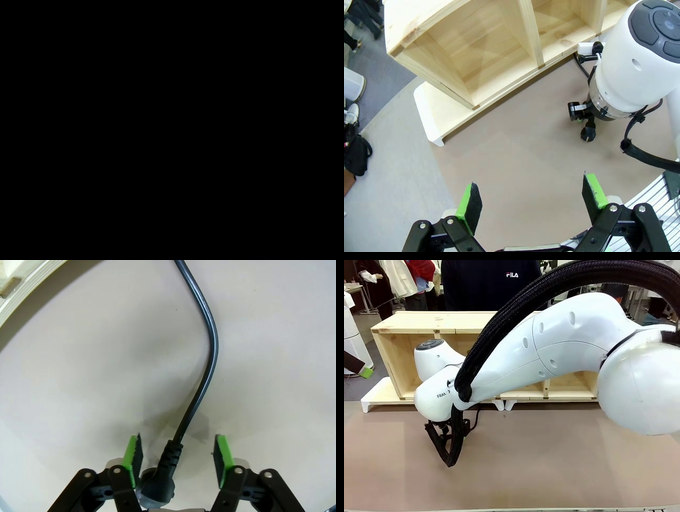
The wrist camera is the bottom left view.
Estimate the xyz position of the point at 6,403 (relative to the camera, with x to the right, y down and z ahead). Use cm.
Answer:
(-19.8, 2.0, 18.1)

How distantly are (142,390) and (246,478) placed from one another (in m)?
0.10

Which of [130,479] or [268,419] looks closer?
[130,479]

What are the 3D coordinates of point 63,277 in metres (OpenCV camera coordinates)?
(-0.091, -0.096, 0.135)

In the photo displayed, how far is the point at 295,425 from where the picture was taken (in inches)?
5.96

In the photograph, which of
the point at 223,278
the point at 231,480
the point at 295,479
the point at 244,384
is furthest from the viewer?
the point at 295,479

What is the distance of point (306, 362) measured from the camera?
0.14 m

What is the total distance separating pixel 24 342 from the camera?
15.6cm

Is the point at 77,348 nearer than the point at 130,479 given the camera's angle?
No

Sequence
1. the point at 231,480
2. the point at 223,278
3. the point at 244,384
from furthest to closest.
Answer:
the point at 244,384
the point at 223,278
the point at 231,480

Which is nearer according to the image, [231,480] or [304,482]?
[231,480]

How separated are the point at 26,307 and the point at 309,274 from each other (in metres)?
0.26

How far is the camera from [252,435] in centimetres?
15.8

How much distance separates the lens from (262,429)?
0.16 metres

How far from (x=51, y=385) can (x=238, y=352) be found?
0.17m

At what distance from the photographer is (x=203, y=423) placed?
16.0 cm

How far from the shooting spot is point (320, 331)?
12.6 cm

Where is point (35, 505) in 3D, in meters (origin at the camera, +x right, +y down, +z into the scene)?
(-0.237, 0.211, 0.241)

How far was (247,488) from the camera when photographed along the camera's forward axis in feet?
0.29

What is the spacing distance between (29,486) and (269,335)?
371 mm

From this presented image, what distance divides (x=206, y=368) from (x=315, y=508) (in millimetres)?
263

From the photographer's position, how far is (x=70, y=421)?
0.17m

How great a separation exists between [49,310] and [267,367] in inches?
7.59
